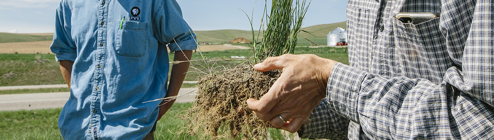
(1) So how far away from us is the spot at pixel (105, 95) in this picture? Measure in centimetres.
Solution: 121
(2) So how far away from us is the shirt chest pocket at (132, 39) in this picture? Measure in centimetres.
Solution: 124
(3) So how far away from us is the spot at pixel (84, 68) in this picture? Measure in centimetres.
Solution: 126
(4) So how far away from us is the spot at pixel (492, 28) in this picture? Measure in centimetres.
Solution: 61
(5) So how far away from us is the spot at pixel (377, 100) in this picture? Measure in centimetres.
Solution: 73
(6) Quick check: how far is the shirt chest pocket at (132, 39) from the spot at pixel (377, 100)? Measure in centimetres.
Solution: 91
